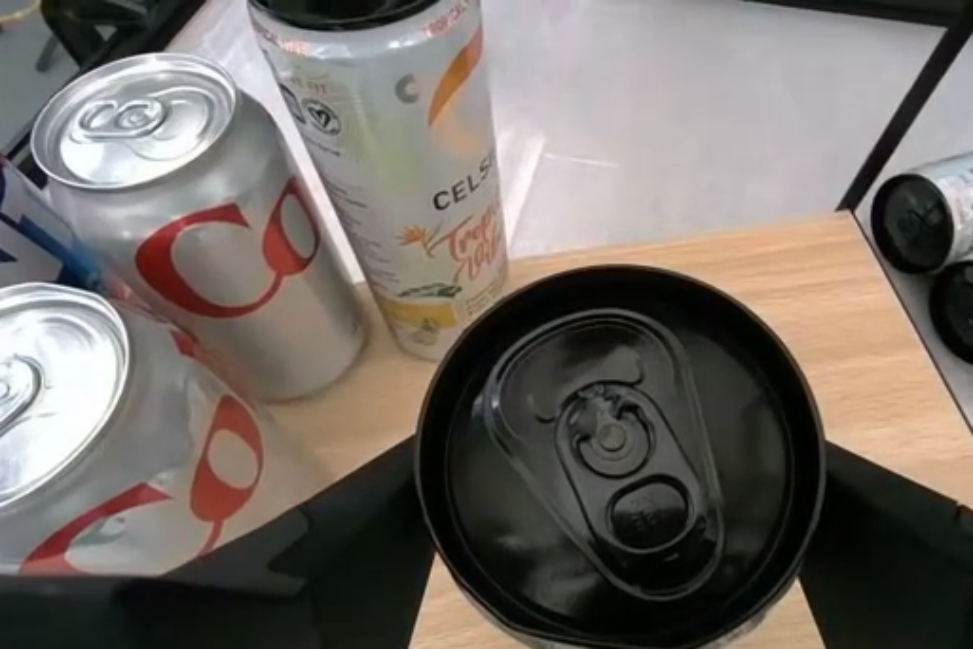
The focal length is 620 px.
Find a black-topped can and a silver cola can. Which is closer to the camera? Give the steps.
Black-topped can: at (621, 467), depth ≈ 8.5 cm
Silver cola can: at (179, 190), depth ≈ 16.2 cm
Compare the depths: 8.5 < 16.2
Closer: black-topped can
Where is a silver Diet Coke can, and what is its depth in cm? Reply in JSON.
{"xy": [110, 463], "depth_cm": 12.6}
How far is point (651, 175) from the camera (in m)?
0.377
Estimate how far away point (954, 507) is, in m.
0.074
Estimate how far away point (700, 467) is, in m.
0.084
